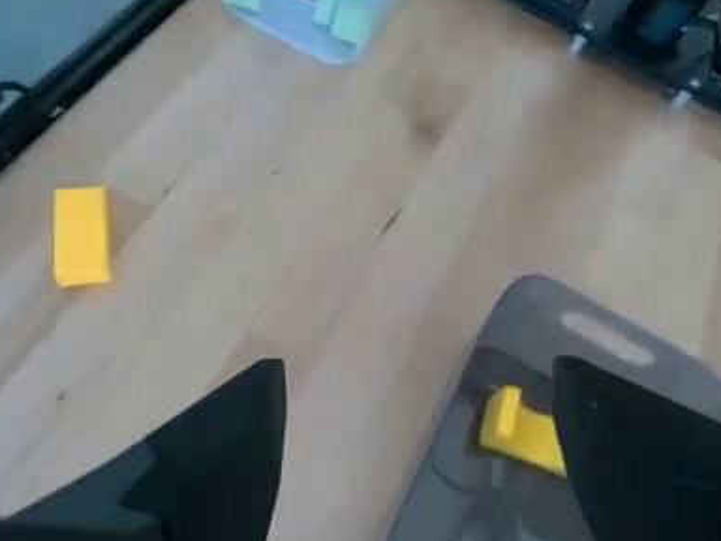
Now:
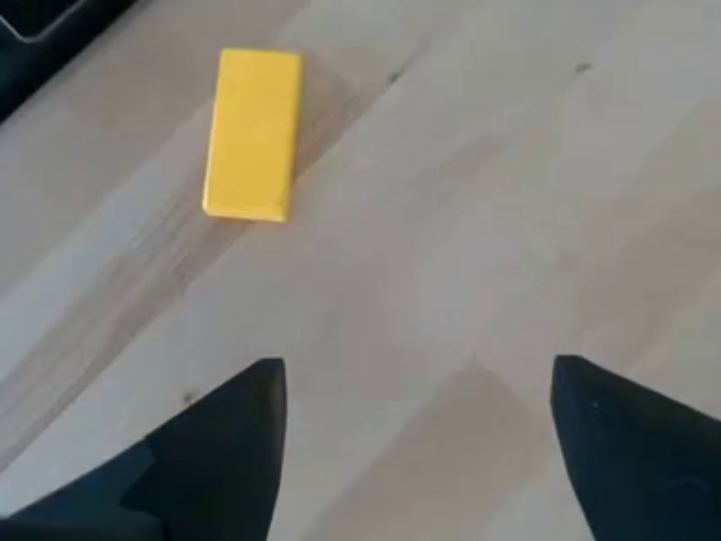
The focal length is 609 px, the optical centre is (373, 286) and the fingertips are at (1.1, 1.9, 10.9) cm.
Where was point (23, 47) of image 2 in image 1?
out of view
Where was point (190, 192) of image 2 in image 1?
[44, 277]
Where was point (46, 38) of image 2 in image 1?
out of view
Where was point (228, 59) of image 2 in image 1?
[59, 194]
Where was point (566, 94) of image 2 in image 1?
[269, 186]
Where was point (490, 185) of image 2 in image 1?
[235, 240]
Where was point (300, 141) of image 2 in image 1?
[112, 235]
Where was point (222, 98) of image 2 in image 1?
[58, 217]
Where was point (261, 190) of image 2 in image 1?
[92, 264]
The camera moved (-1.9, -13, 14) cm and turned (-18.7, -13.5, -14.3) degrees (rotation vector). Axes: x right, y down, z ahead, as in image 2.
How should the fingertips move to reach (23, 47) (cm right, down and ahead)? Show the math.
In image 1: out of view, so can't triangulate
Depth ≈ 22.6 cm
Right of the camera ≈ -13.2 cm
Down from the camera ≈ -9.0 cm
Offset = (right, down, depth) - fingertips = (-13.2, -9.0, 22.6) - (1.1, 1.9, 10.9) = (-14.3, -10.9, 11.7) cm
Would the fingertips close on that exact spot? no
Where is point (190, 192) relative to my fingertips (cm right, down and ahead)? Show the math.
In image 1: (44, 277)
Lens distortion: small
Corrected for the turn = (44, 277) rotated by (18.7, 13.5, 14.3) degrees = (230, 17)
Parallax in y = 17 - 192 = -175 px
Pixels from centre = 17 - 286 = -269 px
Depth = (focal length * move down - pixels from centre * move ahead) / parallax = (609 * (-13) - (-269) * 14) / (-175) = (-7917 - (-3766)) / (-175) = -4151 / (-175) = 23.7 cm
Right of the camera = (x - centre x) * depth / focal length = (190 - 373) * 23.7 / 609 = -7.1 cm
Down from the camera = (y - centre y) * depth / focal length = (192 - 286) * 23.7 / 609 = -3.7 cm
Offset = (right, down, depth) - fingertips = (-7.1, -3.7, 23.7) - (1.1, 1.9, 10.9) = (-8.2, -5.6, 12.8) cm
Would the fingertips close on that exact spot? no
